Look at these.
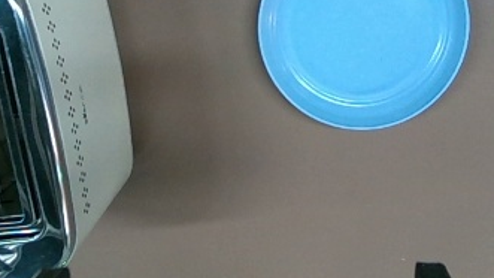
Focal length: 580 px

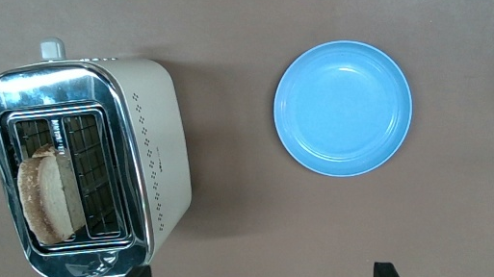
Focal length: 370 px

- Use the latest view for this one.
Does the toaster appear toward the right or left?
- left
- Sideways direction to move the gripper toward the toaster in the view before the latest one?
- left
